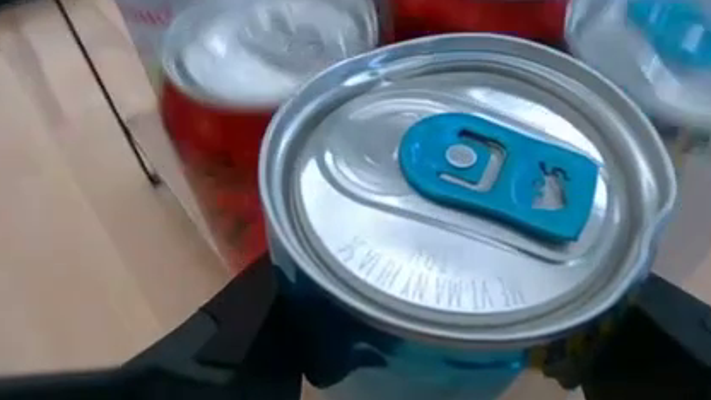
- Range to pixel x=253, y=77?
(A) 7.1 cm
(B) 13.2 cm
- B
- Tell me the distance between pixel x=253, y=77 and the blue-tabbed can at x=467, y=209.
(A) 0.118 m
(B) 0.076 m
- B
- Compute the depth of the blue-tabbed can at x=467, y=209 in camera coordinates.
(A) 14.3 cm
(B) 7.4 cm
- B
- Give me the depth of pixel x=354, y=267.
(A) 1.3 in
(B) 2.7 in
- B
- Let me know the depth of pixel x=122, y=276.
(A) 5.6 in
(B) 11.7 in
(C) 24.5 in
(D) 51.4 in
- B
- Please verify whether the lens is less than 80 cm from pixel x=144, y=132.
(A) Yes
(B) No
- A
